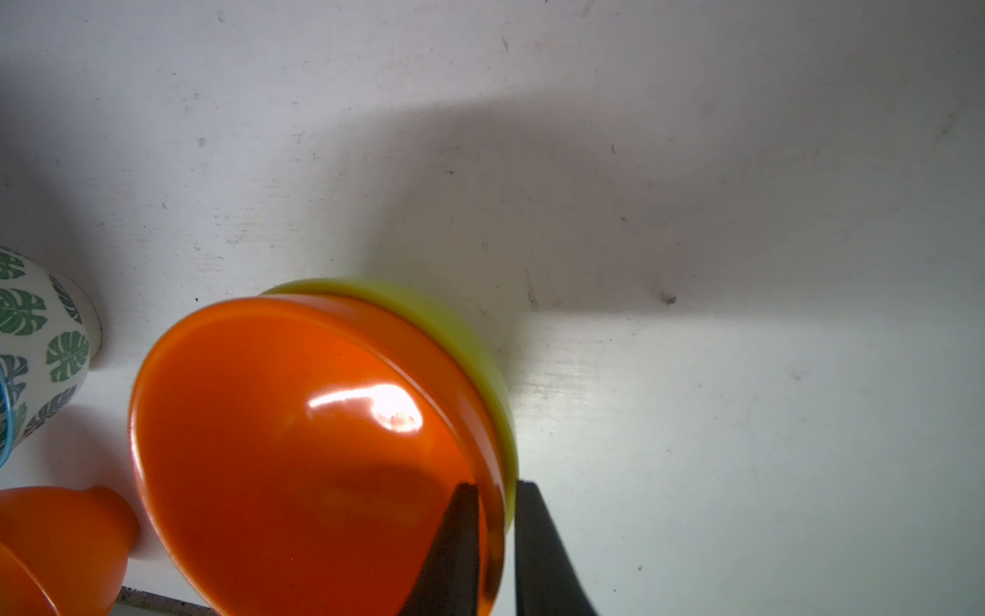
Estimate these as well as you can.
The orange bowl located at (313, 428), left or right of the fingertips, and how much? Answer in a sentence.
My estimate is 6.7 centimetres to the left.

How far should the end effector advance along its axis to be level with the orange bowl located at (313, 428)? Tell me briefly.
Estimated 3.1 centimetres.

